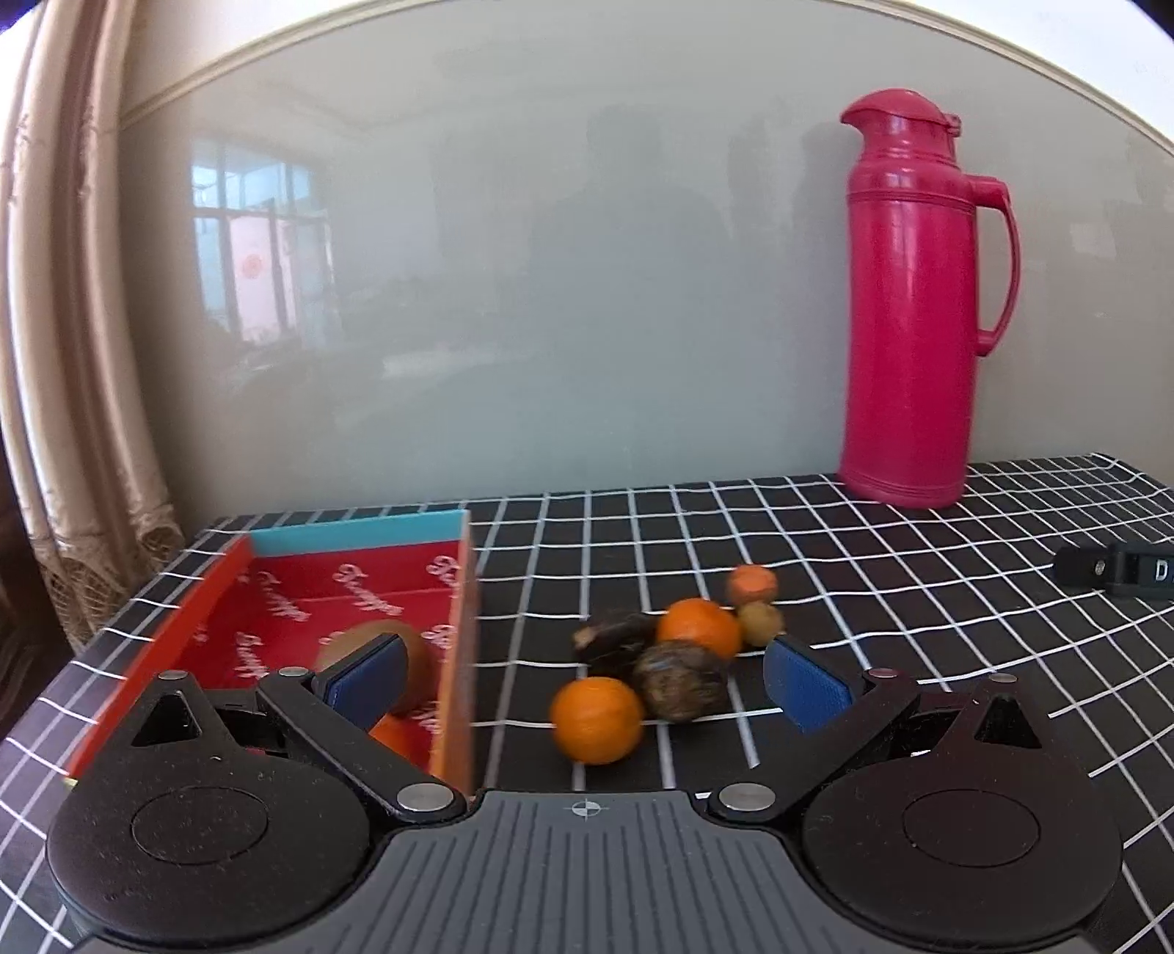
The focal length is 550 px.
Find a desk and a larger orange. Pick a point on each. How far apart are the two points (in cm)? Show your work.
Desk: pixel (916, 587), depth: about 32.5 cm
Larger orange: pixel (698, 627), depth: about 26.0 cm
Gap in the image plane: about 17.2 cm
Depth gap = 32.5 - 26.0 = 6.5 cm
Distance = sqrt(gap in the image plane^2 + depth gap^2) = sqrt(17.2^2 + 6.5^2) = 18.4 cm
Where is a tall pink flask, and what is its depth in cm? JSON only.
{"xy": [914, 293], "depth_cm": 37.7}
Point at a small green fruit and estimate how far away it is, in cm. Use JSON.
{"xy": [759, 623], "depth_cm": 28.4}
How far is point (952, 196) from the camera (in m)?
0.330
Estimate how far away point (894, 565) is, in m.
0.355
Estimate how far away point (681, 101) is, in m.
0.413
